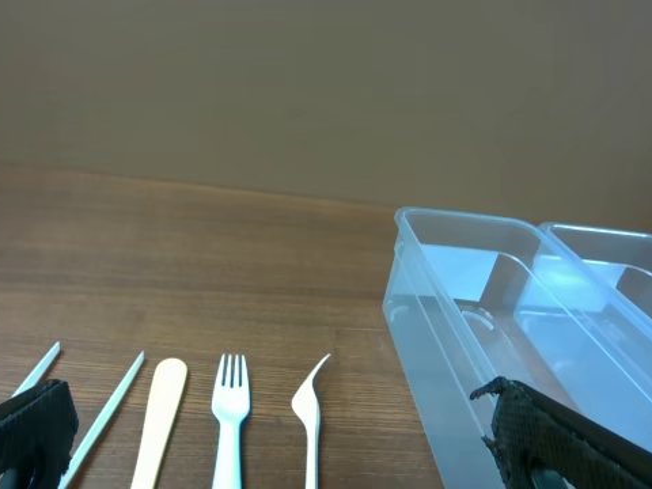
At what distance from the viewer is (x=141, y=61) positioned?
1.699 ft

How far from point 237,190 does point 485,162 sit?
13.74 inches

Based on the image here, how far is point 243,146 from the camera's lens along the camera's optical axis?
586mm

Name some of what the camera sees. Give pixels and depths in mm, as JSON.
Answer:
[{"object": "yellow handle", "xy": [162, 416], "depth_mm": 276}, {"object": "pale blue fork", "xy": [228, 406], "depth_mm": 293}]

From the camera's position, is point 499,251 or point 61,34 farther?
point 61,34

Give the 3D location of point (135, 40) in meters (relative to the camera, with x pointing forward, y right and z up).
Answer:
(0.505, -0.227, 0.244)

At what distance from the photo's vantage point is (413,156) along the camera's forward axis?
0.621m

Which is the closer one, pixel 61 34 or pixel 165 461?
pixel 165 461

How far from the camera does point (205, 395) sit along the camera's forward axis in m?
0.300

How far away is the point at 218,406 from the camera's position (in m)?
0.291

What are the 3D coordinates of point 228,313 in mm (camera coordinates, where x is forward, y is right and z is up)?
(383, -86, -60)

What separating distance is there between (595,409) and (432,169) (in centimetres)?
37.1

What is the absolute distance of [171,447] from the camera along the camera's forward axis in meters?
0.262

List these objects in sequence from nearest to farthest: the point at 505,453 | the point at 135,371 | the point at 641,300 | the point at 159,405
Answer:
the point at 505,453, the point at 159,405, the point at 135,371, the point at 641,300

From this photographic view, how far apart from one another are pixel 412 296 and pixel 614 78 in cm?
46.2

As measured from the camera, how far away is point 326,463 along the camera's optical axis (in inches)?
10.81

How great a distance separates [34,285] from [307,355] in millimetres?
246

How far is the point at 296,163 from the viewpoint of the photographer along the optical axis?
607 mm
